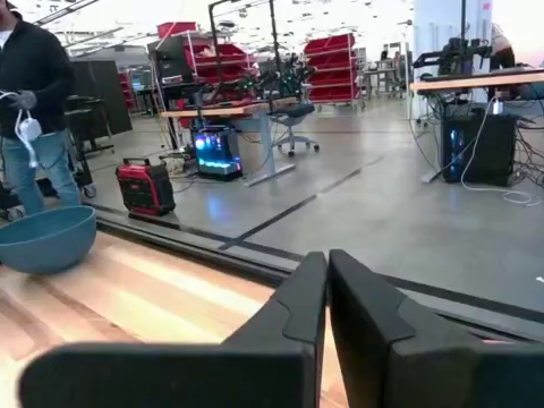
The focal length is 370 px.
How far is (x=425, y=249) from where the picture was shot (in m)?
1.95

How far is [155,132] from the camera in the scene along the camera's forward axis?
16.815 ft

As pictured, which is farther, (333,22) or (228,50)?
(333,22)

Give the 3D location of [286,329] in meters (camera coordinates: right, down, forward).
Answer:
(0.002, 0.021, 0.061)

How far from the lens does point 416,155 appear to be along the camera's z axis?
360.4cm

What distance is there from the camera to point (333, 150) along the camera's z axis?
14.018 ft

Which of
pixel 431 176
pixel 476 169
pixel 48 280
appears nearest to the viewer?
pixel 48 280

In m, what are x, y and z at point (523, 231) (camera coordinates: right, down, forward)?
(1.405, 0.156, 1.969)

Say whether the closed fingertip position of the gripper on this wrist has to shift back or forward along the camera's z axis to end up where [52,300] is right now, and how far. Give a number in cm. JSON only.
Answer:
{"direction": "forward", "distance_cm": 39.8}

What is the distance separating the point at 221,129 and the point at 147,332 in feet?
11.58

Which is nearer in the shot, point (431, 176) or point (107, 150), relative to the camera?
point (431, 176)

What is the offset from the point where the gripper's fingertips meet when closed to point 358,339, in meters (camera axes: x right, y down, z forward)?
(0.000, 0.009, -0.035)

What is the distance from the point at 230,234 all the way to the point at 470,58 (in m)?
2.09

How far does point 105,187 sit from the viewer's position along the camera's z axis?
3927 millimetres

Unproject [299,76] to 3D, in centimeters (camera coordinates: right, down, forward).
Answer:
(28.6, -129.0, 372.5)

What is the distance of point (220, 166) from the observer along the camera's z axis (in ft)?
12.66

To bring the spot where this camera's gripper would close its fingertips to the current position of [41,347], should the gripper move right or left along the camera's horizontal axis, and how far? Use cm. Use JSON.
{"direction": "left", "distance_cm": 26.6}

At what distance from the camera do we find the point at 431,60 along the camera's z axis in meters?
2.76

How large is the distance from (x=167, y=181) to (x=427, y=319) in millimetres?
3232

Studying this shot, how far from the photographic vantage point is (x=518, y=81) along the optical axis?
2018mm

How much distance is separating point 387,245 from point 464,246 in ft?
1.33

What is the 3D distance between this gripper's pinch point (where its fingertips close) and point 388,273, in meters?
1.81

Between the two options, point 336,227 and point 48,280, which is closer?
point 48,280

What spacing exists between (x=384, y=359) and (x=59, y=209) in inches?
29.02

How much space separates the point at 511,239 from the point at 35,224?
2125 mm

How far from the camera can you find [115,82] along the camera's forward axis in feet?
15.70

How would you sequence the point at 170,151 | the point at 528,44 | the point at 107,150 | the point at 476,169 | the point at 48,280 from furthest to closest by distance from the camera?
the point at 107,150 → the point at 170,151 → the point at 528,44 → the point at 476,169 → the point at 48,280
